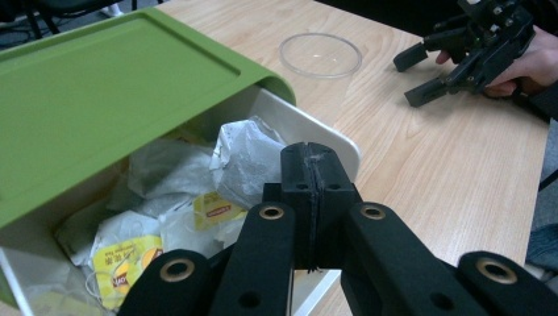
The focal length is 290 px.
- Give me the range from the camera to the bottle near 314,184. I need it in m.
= Not in the image
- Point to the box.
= 342,145
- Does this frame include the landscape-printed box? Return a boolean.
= False
